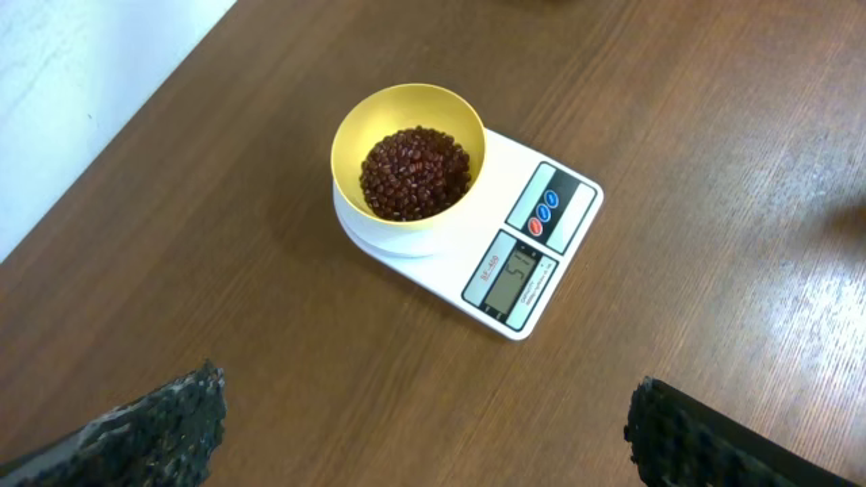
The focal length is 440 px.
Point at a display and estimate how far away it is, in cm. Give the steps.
Pixel: (516, 272)
Edge pixels: (495, 308), (525, 255)
Size in the image = √((525 - 495)² + (308 - 255)²) = 61 px
Actual size ≈ 5.1 cm
Distance = focal length · actual size / size in the image = 440 · 5.1 / 61 = 36.8 cm
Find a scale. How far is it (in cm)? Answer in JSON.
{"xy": [489, 261], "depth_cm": 36.0}
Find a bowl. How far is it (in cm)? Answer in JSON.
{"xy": [410, 106], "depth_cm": 35.9}
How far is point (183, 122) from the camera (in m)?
0.474
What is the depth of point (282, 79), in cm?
47.6
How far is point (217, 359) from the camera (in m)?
0.384
